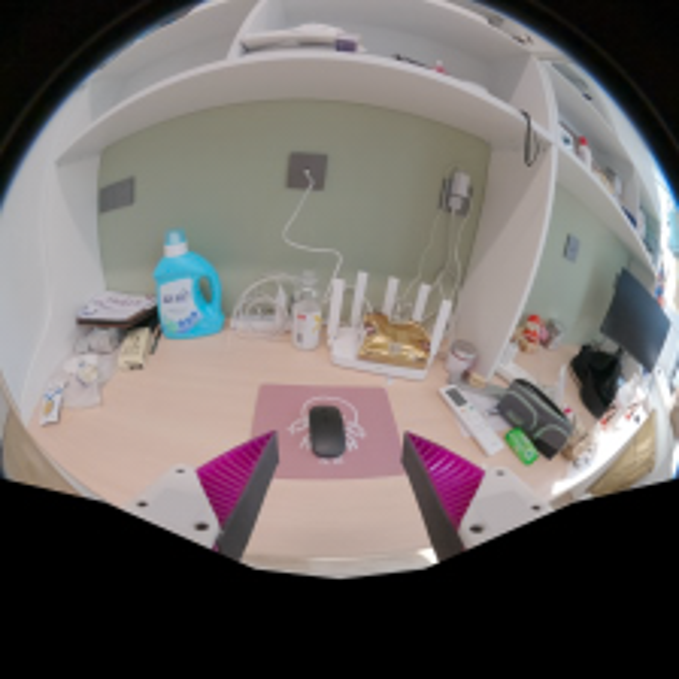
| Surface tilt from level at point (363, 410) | 1° |
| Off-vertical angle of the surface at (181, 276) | 5° |
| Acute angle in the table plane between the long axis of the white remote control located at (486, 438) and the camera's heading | 26° |
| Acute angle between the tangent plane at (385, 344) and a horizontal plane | 50° |
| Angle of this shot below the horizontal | 34° |
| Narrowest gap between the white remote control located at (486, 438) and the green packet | 2.3 centimeters |
